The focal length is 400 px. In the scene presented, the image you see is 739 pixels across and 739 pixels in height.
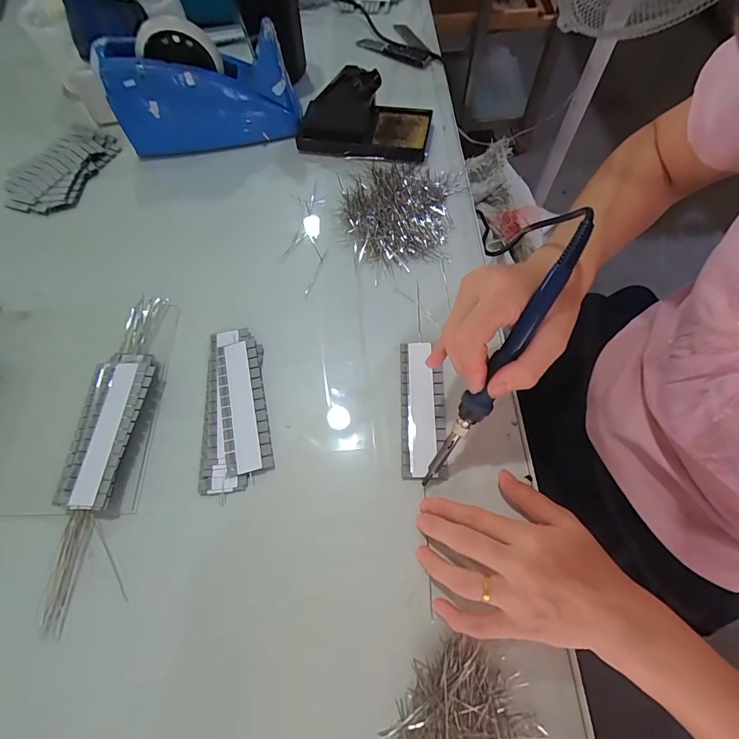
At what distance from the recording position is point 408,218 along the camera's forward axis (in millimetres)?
445

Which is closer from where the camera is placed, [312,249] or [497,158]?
[312,249]

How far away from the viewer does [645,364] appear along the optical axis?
0.375 meters

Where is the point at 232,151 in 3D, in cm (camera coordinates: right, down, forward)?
(-17.4, -27.6, 50.8)

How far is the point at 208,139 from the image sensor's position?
0.499 m

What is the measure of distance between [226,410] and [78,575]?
0.552 feet

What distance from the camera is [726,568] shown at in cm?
34.7

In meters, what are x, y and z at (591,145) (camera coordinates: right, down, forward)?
(0.852, -0.860, 1.536)

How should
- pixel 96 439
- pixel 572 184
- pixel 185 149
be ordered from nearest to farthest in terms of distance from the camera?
pixel 96 439 → pixel 185 149 → pixel 572 184

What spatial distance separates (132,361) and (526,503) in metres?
0.369

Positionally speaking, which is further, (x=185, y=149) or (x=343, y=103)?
(x=185, y=149)

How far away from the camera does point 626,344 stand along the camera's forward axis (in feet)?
1.350

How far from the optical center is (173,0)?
49.1cm

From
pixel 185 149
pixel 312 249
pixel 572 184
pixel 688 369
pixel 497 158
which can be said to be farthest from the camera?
pixel 572 184

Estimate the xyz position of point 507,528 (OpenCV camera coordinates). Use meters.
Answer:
(0.099, 0.114, 0.288)

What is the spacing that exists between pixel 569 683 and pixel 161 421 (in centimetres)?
38.4

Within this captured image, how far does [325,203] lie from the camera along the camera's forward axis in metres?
0.466

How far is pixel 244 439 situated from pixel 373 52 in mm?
568

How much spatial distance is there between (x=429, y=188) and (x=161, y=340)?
13.36 inches

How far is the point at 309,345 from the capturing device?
1.310 feet

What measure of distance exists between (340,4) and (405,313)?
56.0 centimetres

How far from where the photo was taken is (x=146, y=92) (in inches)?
17.51

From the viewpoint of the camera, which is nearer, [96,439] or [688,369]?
[688,369]
